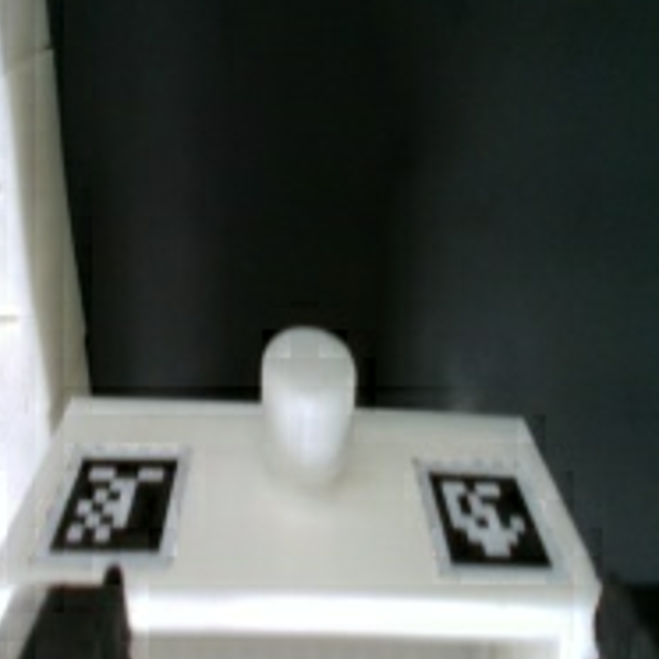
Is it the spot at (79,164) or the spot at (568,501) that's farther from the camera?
Probably the spot at (568,501).
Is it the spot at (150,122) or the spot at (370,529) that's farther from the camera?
Probably the spot at (150,122).
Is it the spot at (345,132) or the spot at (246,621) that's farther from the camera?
Probably the spot at (345,132).
